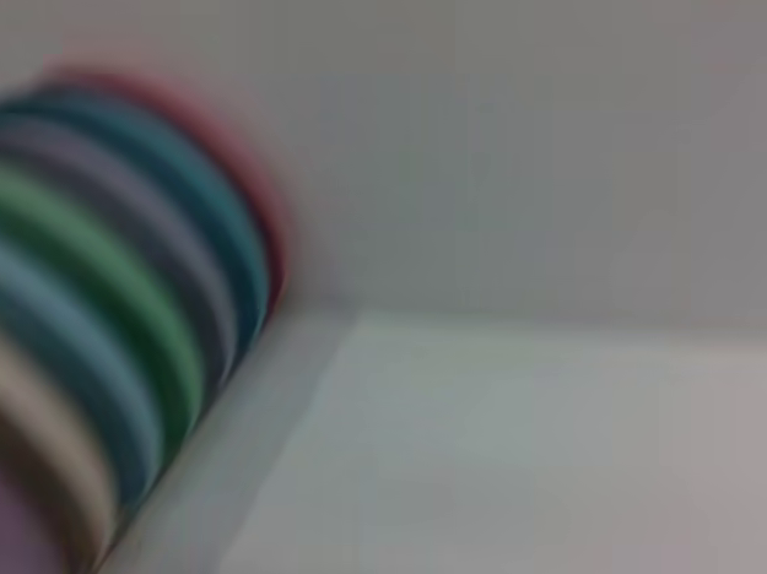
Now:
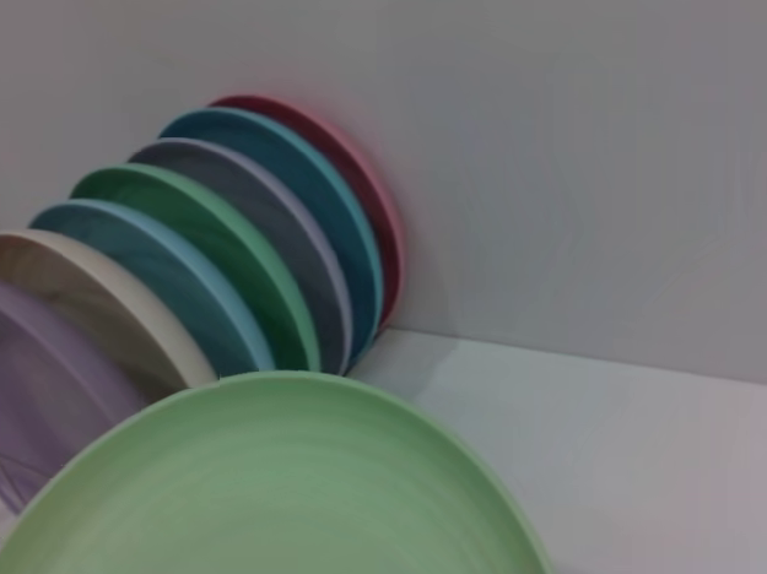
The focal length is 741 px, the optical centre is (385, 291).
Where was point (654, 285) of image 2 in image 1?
[554, 260]
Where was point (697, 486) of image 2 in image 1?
[612, 473]
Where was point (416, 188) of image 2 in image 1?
[289, 170]
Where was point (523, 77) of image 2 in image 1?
[396, 40]
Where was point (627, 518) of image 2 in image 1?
[543, 516]
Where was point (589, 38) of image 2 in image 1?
out of view
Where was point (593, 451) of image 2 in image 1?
[502, 445]
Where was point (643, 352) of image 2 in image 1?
[547, 331]
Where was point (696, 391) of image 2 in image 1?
[603, 368]
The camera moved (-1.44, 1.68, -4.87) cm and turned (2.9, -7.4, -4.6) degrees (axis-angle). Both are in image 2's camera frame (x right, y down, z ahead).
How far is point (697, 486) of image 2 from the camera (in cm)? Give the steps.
In image 1: (612, 473)
Lens distortion: small
Corrected for the turn = (612, 473) rotated by (-2.9, 7.4, 4.6) degrees = (708, 546)
Shift in y = 546 − 486 = 60 px
Pixels from centre = 546 − 291 = 255 px
Depth = (focal length × move down − pixels from centre × move ahead) / shift = (741 × 1.68 − 255 × (-4.87)) / 60 = (1244.88 − (-1241.85)) / 60 = 2486.73 / 60 = 41.4 cm
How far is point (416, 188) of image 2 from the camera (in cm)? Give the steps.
In image 1: (289, 170)
Lens distortion: small
Corrected for the turn = (289, 170) rotated by (-2.9, 7.4, 4.6) degrees = (394, 206)
Shift in x = 394 − 416 = -22 px
Pixels from centre = 394 − 385 = 9 px
Depth = (focal length × move right − pixels from centre × move ahead) / shift = (741 × (-1.44) − 9 × (-4.87)) / (-22) = (-1067.04 − (-43.83)) / (-22) = -1023.21 / (-22) = 46.5 cm
